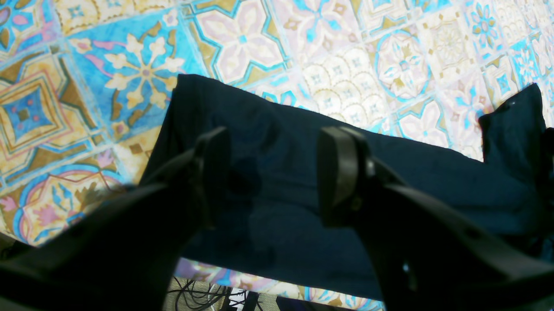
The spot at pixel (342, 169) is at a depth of 0.086 metres.
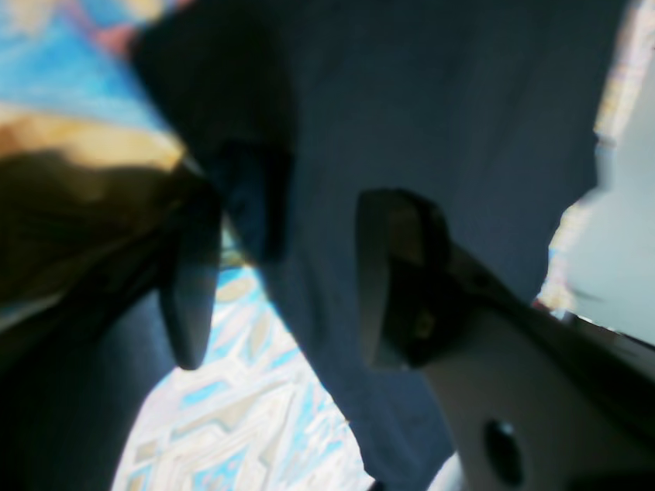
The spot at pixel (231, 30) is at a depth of 0.099 metres.
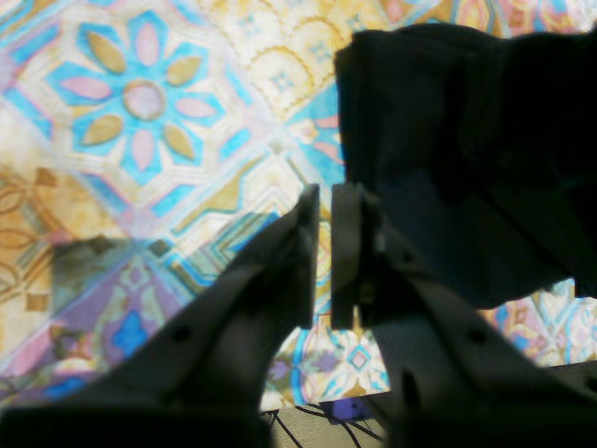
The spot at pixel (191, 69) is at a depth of 0.168 metres.
